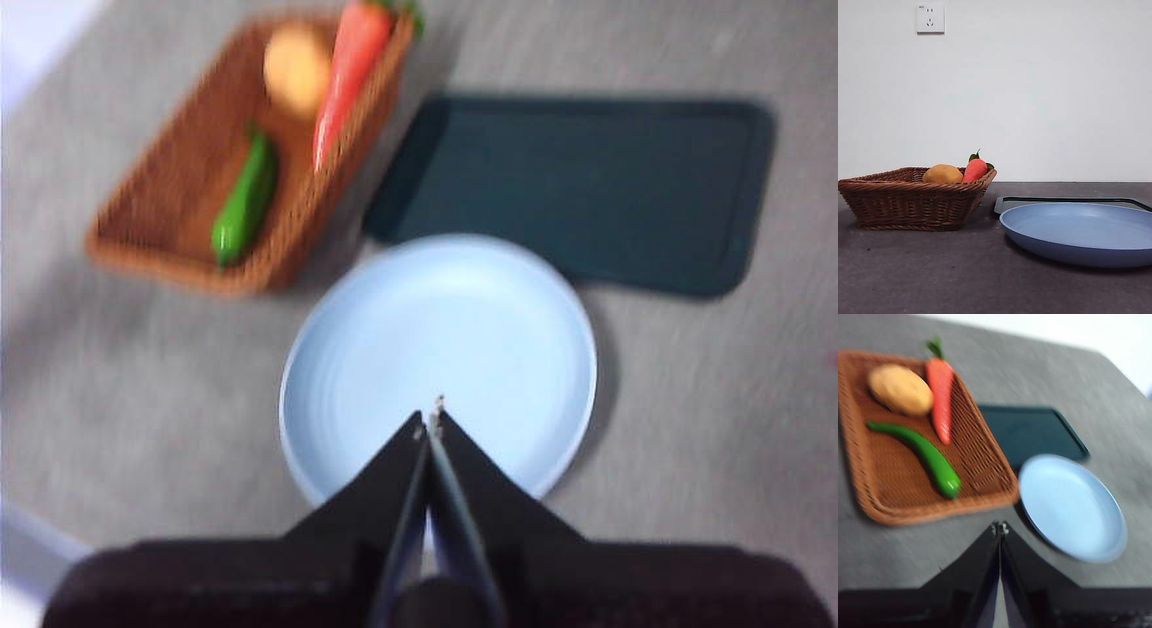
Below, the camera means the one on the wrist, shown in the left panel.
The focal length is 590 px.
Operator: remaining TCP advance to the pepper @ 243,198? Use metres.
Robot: 0.362 metres
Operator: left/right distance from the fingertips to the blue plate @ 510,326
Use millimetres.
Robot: right 52 millimetres
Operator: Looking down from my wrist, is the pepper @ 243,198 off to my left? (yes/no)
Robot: yes
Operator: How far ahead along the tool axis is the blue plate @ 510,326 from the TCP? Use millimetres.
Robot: 249 millimetres
